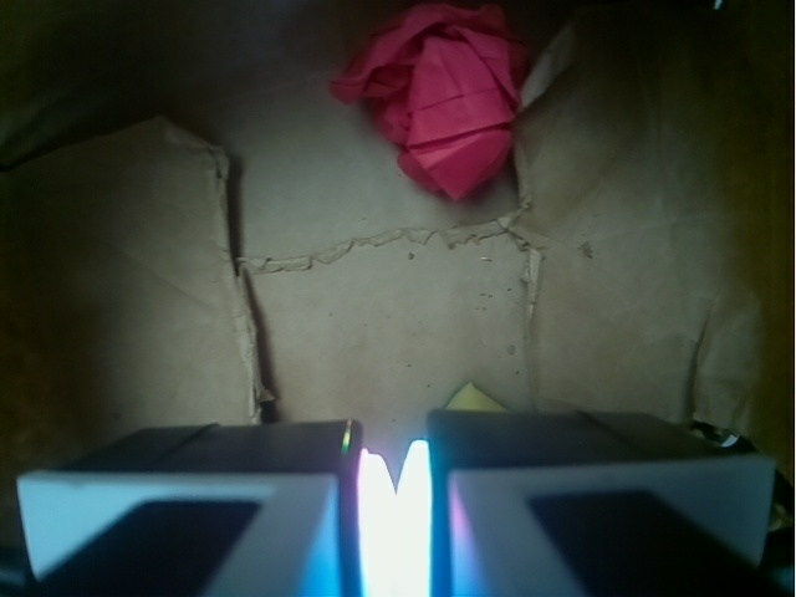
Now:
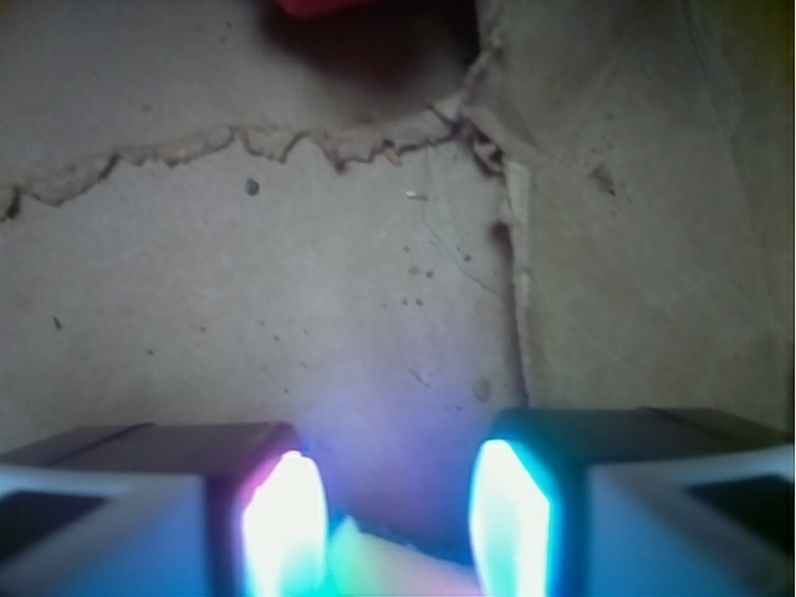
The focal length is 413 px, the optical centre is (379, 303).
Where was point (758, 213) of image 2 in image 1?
[681, 269]
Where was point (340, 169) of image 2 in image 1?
[450, 247]
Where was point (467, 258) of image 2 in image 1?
[508, 289]
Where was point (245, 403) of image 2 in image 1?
[406, 348]
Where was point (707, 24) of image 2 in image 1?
[670, 155]
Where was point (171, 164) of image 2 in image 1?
[375, 246]
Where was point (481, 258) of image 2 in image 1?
[516, 289]
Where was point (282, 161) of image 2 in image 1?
[425, 244]
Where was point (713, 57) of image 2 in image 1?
[670, 177]
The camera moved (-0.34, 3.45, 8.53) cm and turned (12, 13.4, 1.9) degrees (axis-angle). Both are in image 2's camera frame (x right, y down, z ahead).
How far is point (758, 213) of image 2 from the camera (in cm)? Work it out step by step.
Match in image 1: (681, 269)
Lens distortion: too large to triangulate
Depth by eye: about 7.4 cm
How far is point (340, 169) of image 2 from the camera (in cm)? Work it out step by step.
Match in image 1: (450, 247)
Lens distortion: small
Corrected for the turn = (450, 247) rotated by (-12, -13.4, -1.9) degrees = (352, 334)
Disparity in y = 334 - 169 = 165 px
Pixels from centre = 334 - 303 = 31 px
Depth = (focal length * move down - pixels from centre * move ahead) / disparity = (413 * 3.45 - 31 * 8.53) / 165 = (1424.85 - 264.43) / 165 = 1160.42 / 165 = 7.0 cm
